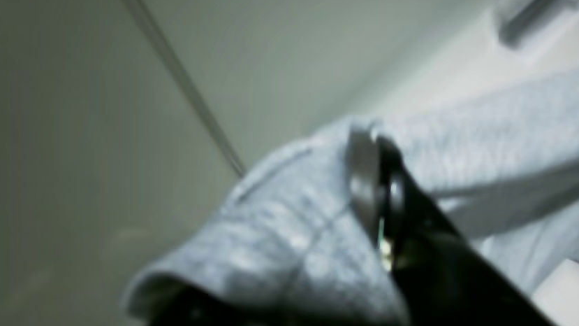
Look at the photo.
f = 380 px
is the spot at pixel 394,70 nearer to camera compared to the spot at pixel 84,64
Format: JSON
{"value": false}
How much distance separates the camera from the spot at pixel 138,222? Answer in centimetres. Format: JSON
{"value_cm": 49.0}
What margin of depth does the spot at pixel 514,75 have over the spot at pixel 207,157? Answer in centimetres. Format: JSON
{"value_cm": 15.7}
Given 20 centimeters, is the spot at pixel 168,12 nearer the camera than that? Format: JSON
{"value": false}
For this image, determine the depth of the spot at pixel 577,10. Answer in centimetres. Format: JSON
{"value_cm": 69.7}
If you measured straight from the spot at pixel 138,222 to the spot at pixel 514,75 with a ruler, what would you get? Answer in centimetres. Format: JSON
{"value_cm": 66.1}
